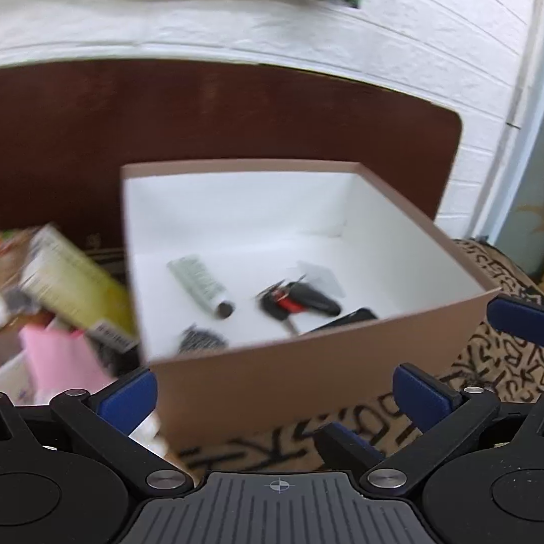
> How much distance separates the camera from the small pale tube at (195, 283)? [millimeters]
408 mm.
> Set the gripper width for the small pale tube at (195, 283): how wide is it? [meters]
About 0.035 m.
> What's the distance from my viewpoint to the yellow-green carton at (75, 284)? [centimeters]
I'd estimate 28.1 cm.
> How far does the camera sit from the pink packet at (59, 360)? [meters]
I'd estimate 0.240 m.
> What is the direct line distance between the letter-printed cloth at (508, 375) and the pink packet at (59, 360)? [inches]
Close to 18.4 in.
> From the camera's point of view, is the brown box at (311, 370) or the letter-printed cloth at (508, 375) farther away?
The letter-printed cloth, it's more distant.
